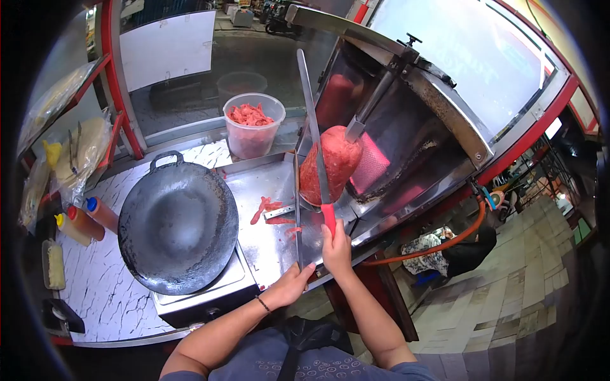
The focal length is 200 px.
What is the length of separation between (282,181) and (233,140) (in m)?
0.236

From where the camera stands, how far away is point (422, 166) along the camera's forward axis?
14.94 inches

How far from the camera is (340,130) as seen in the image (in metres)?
0.397

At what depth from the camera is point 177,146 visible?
622mm

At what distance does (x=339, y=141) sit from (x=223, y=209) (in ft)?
1.008

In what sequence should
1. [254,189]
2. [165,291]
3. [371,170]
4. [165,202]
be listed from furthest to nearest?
[254,189] > [371,170] > [165,202] > [165,291]

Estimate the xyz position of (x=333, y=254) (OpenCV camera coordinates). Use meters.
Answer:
(0.047, 0.123, 0.415)

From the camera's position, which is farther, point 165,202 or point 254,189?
point 254,189

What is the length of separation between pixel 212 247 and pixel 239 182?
0.909ft

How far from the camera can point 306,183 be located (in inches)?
18.31

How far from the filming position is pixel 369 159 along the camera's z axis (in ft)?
1.651

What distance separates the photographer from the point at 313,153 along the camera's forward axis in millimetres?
407

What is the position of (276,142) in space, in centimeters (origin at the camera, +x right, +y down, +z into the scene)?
(-15.5, -24.0, 81.5)

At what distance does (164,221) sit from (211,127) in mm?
503

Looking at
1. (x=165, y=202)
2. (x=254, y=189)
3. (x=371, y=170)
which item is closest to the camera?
(x=165, y=202)

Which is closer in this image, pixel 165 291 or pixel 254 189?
pixel 165 291

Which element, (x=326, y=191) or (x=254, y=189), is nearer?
(x=326, y=191)

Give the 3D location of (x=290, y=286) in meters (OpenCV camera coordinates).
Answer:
(-0.042, 0.174, 0.357)

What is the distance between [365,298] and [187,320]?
1.465 ft

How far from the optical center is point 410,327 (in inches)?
23.32

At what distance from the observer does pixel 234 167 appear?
24.89 inches

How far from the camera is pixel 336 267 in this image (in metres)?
0.409

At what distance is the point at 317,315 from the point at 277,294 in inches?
48.15
